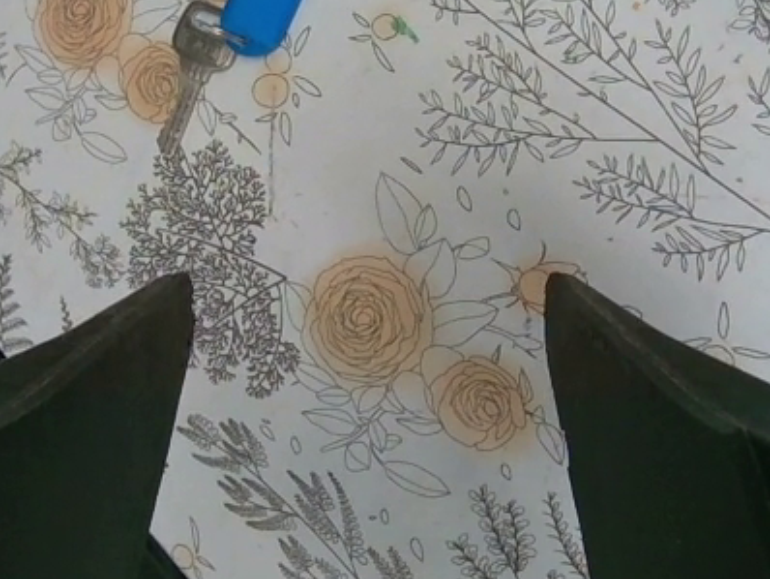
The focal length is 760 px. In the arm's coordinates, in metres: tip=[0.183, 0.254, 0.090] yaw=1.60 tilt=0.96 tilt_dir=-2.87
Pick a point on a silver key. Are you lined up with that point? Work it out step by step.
Silver key: at (202, 45)
Where the gripper would land if lowered vertically: (456, 272)
Gap right in the picture ≈ -0.084 m
Gap up in the picture ≈ 0.073 m
Picture right, in the arm's axes = (cos(yaw), sin(yaw)) = (cos(1.60), sin(1.60)) = (-0.029, 1.000)
Picture up, in the arm's axes = (-sin(yaw), cos(yaw)) = (-1.000, -0.029)
Move = gap right * picture right + gap up * picture up = -0.084 * (-0.029, 1.000) + 0.073 * (-1.000, -0.029) = (-0.071, -0.086) m
New position = tip + move = (0.183, 0.254) + (-0.071, -0.086) = (0.112, 0.168) m
Distance to move = sqrt((-0.071)^2 + (-0.086)^2) = 0.112 m
Lined up (within 0.02 m)? 0.112 >= 0.02, so no
